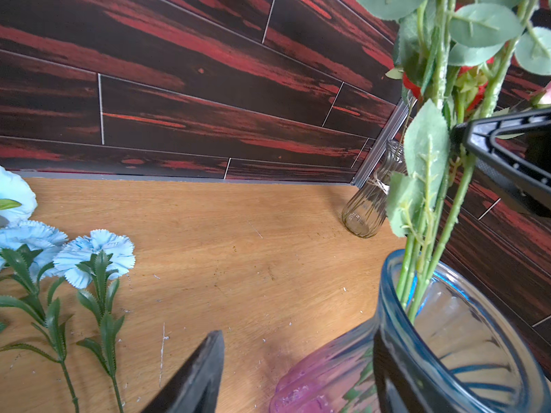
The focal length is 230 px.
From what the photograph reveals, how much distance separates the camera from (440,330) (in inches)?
6.47

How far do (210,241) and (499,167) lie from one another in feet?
1.199

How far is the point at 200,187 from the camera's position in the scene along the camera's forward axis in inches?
18.97

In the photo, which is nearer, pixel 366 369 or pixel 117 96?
pixel 366 369

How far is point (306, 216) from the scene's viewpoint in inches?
21.59

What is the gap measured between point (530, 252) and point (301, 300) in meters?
0.552

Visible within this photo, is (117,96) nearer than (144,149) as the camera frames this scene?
Yes

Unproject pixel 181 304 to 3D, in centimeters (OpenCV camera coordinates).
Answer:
(-11.7, 11.7, 30.2)

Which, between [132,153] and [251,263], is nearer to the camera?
[251,263]

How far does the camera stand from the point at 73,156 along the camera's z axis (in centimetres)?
39.4

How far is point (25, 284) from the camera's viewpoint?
0.246 m

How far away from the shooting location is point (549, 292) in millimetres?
458

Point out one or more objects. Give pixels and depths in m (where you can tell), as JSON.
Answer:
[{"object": "glass jar", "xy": [366, 211]}, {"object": "red rose", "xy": [408, 84]}, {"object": "table", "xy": [241, 232], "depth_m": 0.433}, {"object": "vase", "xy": [384, 297], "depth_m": 0.128}, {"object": "wall", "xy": [169, 89], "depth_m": 0.391}]

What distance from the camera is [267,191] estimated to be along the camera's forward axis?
56.1cm

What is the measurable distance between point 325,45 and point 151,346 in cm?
54.4

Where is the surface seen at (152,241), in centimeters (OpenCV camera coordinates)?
(-17.9, 4.8, 35.6)

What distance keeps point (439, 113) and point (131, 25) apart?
38.6 cm

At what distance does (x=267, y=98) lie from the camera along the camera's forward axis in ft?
1.578
